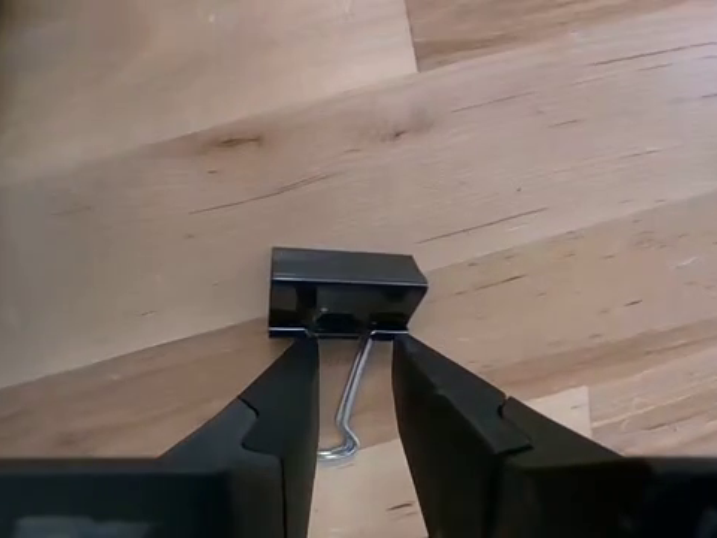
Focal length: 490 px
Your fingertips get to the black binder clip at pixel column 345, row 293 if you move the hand 0.4 cm left, 1.5 cm up and 0.1 cm back.
